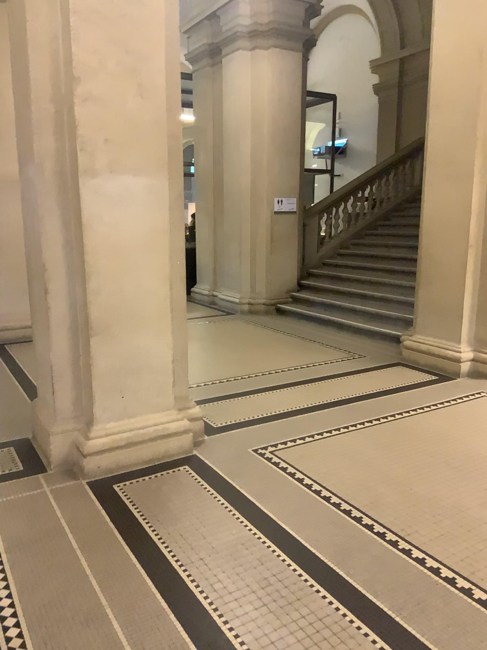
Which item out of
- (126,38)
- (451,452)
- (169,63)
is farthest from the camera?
(451,452)

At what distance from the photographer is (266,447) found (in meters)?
3.58

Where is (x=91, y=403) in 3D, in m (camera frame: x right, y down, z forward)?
(-0.90, 0.51, 3.22)

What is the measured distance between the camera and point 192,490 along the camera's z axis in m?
3.02

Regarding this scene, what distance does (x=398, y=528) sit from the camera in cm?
265

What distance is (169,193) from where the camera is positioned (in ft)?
10.8

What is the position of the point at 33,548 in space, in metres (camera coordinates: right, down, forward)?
(-0.96, 1.06, 2.49)

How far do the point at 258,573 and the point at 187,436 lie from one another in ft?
4.42

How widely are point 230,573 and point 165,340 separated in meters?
1.52

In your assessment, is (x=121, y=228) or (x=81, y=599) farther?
(x=121, y=228)

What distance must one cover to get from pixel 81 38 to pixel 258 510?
2651mm

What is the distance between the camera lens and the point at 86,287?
122 inches

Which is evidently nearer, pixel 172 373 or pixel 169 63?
pixel 169 63

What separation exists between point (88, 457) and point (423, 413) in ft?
8.20

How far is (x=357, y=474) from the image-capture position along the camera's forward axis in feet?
10.5

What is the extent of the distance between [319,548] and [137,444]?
4.42 feet

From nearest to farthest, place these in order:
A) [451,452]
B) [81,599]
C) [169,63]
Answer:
[81,599], [169,63], [451,452]

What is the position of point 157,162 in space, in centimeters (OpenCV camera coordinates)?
(-51, -92, 322)

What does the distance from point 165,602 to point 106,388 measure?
1.42 m

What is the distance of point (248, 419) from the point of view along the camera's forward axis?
4.07 meters

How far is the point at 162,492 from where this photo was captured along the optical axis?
299cm

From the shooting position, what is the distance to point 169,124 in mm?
3242
